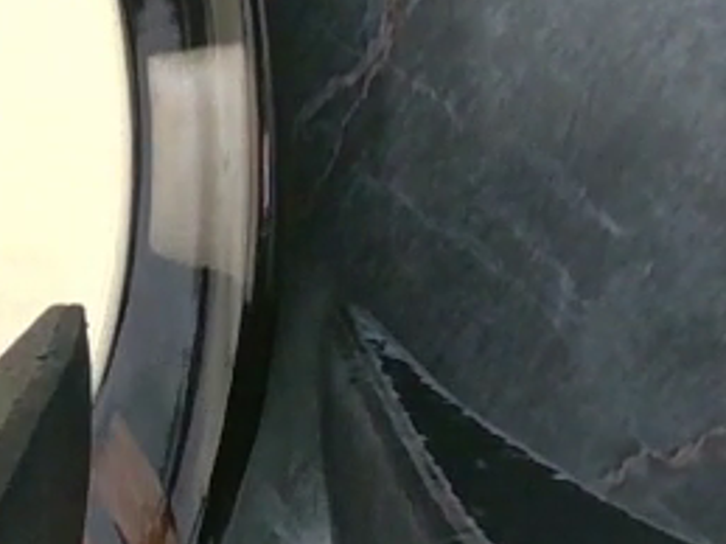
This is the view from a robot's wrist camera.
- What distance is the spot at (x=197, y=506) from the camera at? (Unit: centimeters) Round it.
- around 14 cm
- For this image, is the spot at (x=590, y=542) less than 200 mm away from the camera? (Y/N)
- Y
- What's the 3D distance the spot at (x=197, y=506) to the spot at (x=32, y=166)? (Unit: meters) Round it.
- around 0.06 m
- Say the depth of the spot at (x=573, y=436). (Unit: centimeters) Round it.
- around 14 cm
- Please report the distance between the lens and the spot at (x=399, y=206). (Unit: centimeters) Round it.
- around 15 cm
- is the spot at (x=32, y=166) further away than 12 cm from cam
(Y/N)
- Y
